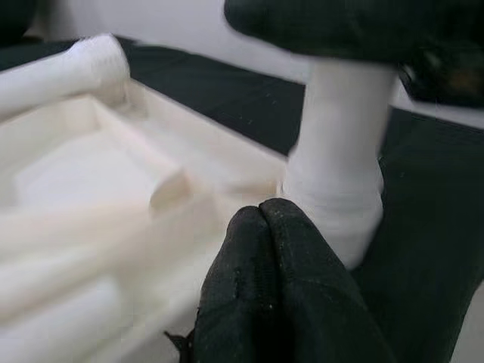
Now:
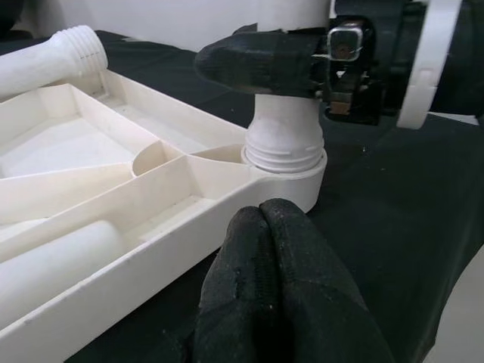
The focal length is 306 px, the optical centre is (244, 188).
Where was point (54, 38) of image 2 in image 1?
[74, 48]
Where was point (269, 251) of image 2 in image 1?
on the gripper
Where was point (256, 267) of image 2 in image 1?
on the gripper
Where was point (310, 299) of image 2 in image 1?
on the gripper
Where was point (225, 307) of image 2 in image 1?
on the gripper
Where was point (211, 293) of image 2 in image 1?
on the gripper
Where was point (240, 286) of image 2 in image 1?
on the gripper
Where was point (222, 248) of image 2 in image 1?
on the gripper
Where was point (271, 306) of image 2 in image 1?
on the gripper
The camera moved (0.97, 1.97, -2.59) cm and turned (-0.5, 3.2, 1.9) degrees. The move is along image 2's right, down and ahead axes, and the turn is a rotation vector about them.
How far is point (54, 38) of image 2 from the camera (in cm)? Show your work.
Match in image 1: (74, 48)
Lens distortion: too large to triangulate
Depth by eye ≈ 26.9 cm
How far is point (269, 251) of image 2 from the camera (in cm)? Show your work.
Match in image 1: it moves with the camera, so can't triangulate
Depth by eye ≈ 6.9 cm
